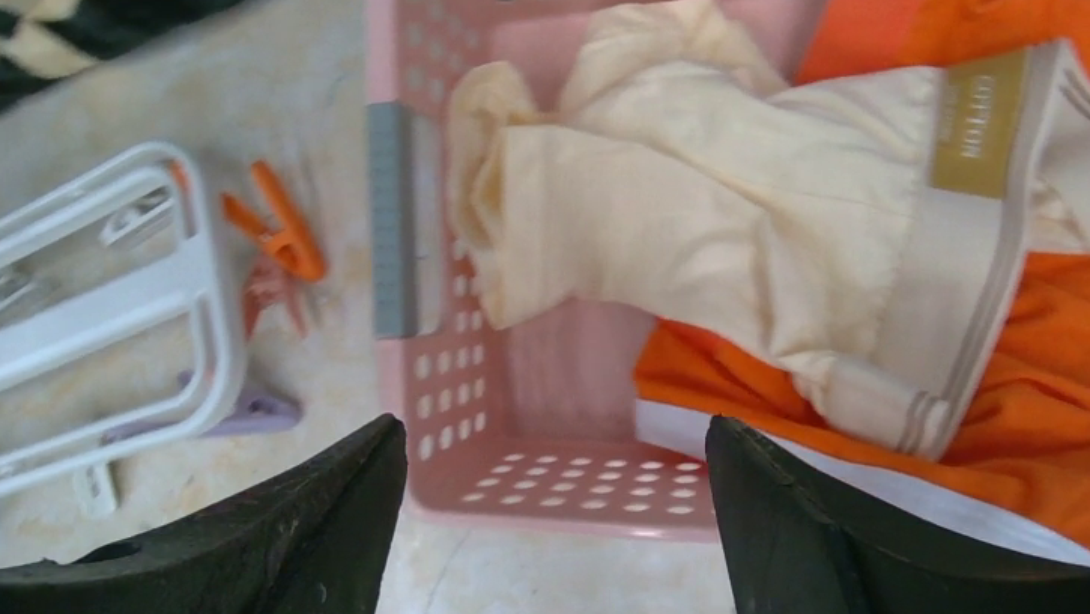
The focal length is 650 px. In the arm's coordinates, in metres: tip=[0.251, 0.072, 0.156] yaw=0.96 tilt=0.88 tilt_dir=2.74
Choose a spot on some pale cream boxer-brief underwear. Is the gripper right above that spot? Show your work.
Pale cream boxer-brief underwear: pixel (720, 197)
Going straight down, the gripper lands at: (634, 383)
Offset right in the picture ≈ 0.034 m
Offset up in the picture ≈ 0.069 m
Picture right, in the arm's axes = (cos(yaw), sin(yaw)) = (cos(0.96), sin(0.96)) = (0.574, 0.819)
Picture up, in the arm's axes = (-sin(yaw), cos(yaw)) = (-0.819, 0.574)
Move = offset right × picture right + offset up × picture up = 0.034 × (0.574, 0.819) + 0.069 × (-0.819, 0.574) = (-0.037, 0.067) m
New position = tip + move = (0.251, 0.072) + (-0.037, 0.067) = (0.214, 0.139) m
Length of the move = √((-0.037)² + 0.067²) = 0.077 m
Lined up (within 0.02 m)? 0.077 ≥ 0.02, so no
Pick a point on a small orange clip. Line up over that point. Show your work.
Small orange clip: pixel (286, 237)
Going straight down, the gripper lands at: (634, 383)
Offset right in the picture ≈ -0.165 m
Offset up in the picture ≈ 0.064 m
Picture right, in the arm's axes = (cos(yaw), sin(yaw)) = (cos(0.96), sin(0.96)) = (0.574, 0.819)
Picture up, in the arm's axes = (-sin(yaw), cos(yaw)) = (-0.819, 0.574)
Move = offset right × picture right + offset up × picture up = -0.165 × (0.574, 0.819) + 0.064 × (-0.819, 0.574) = (-0.147, -0.098) m
New position = tip + move = (0.251, 0.072) + (-0.147, -0.098) = (0.104, -0.026) m
Length of the move = √((-0.147)² + (-0.098)²) = 0.177 m
Lined up to begin with (within 0.02 m)? 0.177 ≥ 0.02, so no
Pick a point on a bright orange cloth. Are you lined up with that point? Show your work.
Bright orange cloth: pixel (1083, 423)
Going straight down, the gripper lands at: (634, 383)
Offset right in the picture ≈ 0.145 m
Offset up in the picture ≈ -0.006 m
Picture right, in the arm's axes = (cos(yaw), sin(yaw)) = (cos(0.96), sin(0.96)) = (0.574, 0.819)
Picture up, in the arm's axes = (-sin(yaw), cos(yaw)) = (-0.819, 0.574)
Move = offset right × picture right + offset up × picture up = 0.145 × (0.574, 0.819) + (-0.006) × (-0.819, 0.574) = (0.088, 0.115) m
New position = tip + move = (0.251, 0.072) + (0.088, 0.115) = (0.339, 0.187) m
Length of the move = √(0.088² + 0.115²) = 0.145 m
Lined up (within 0.02 m)? 0.145 ≥ 0.02, so no
